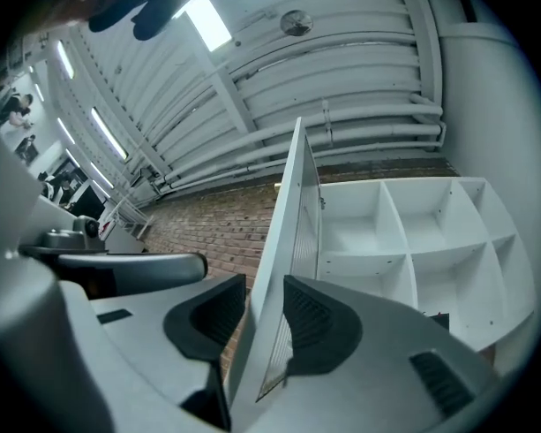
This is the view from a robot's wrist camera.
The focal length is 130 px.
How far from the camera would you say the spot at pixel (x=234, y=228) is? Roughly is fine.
1058 mm
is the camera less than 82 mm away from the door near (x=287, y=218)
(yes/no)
No
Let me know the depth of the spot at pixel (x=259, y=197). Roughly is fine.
1199 mm
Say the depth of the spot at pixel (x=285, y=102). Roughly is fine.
1053 mm
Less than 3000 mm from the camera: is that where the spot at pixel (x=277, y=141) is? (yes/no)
Yes
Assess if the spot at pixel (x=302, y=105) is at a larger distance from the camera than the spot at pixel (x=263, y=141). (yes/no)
No
